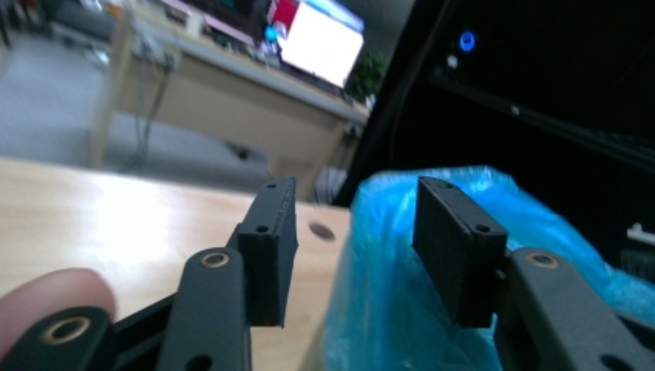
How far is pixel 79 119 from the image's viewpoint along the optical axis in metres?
1.893

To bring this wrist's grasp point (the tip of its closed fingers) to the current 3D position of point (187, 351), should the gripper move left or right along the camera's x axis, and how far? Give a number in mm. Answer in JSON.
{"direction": "left", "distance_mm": 29}

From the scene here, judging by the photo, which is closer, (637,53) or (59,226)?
(59,226)

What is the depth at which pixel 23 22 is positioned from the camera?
2773 mm

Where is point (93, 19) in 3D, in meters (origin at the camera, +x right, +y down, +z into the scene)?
(-2.017, -1.434, 2.867)

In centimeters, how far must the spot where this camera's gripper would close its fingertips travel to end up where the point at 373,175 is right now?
163.3

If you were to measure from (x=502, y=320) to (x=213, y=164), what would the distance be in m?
2.294

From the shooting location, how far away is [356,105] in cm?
217.3

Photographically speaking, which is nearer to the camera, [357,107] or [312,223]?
[312,223]

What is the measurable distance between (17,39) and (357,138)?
2668mm

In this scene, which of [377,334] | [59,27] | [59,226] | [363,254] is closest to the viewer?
[377,334]

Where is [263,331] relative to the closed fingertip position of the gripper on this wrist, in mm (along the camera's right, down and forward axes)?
(-70, 131, 203)

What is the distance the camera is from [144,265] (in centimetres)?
31.9

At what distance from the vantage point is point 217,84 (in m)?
1.539

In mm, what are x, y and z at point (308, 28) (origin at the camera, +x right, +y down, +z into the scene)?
(-116, -954, 2032)

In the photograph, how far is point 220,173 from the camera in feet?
7.015

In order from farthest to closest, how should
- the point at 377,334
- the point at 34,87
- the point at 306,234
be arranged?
the point at 34,87 > the point at 306,234 > the point at 377,334

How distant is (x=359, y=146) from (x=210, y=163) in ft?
3.419

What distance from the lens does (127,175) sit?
1627mm

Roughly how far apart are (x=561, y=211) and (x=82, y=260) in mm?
1346

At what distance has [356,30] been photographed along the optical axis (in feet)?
6.860

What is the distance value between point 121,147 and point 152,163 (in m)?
0.182

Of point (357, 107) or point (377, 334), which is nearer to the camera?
point (377, 334)

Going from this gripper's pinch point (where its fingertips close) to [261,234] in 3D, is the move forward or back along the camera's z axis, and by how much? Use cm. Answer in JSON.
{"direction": "back", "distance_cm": 3.9}

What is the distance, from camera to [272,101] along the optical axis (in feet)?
5.708

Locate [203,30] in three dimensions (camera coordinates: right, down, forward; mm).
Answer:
(-599, -750, 1608)

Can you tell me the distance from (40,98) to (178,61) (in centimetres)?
113.6
